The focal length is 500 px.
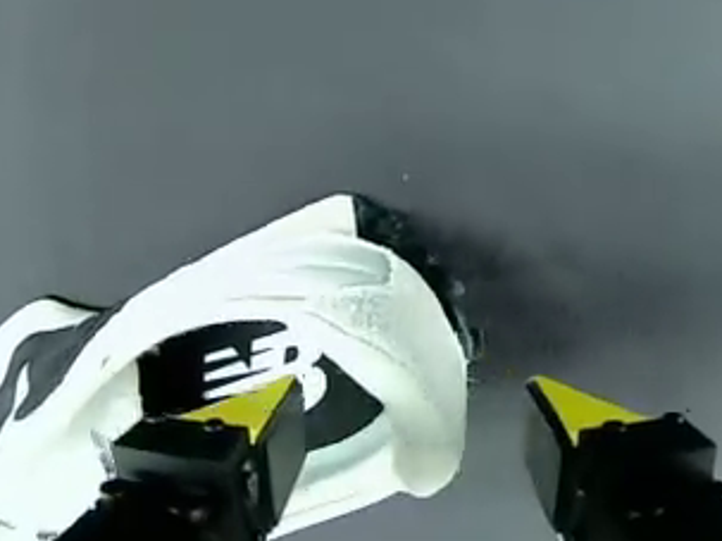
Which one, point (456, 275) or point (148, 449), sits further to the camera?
point (456, 275)

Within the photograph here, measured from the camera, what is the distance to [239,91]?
0.190 m

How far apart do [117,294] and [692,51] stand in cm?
29.3

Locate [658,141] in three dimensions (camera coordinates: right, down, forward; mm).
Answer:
(136, -56, 194)

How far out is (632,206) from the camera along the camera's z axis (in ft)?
0.655

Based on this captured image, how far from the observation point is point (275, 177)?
0.197m

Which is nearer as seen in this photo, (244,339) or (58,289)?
(244,339)

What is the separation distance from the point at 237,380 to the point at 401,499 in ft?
0.354

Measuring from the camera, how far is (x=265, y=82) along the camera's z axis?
0.622 feet

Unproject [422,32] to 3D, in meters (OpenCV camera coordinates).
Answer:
(0.024, -0.096, 0.186)

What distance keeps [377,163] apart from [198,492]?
14.8 centimetres

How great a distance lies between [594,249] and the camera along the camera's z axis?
20.3cm

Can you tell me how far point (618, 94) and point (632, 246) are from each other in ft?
0.229

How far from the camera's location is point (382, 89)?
190 millimetres

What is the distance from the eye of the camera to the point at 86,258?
203mm

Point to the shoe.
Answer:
(356, 303)

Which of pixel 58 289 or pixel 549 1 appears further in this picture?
pixel 58 289

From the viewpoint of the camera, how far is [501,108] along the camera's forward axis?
19.2 cm
